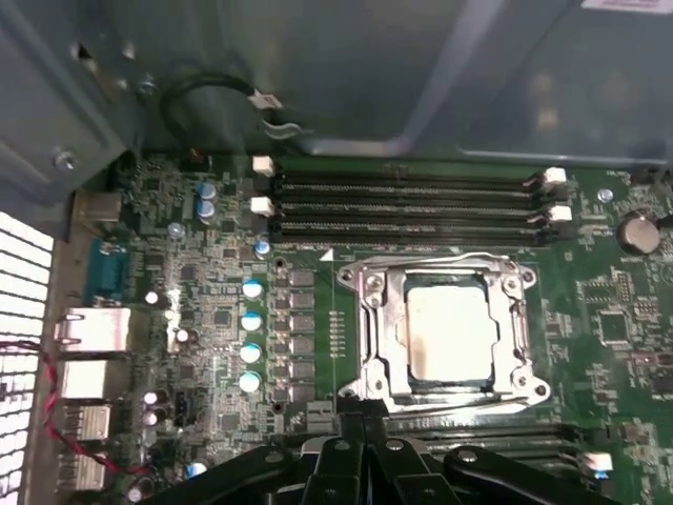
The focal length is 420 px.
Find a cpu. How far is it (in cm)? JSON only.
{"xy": [451, 335], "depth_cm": 19.7}
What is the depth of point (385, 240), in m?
0.211
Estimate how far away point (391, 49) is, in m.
0.152
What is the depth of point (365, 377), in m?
0.193
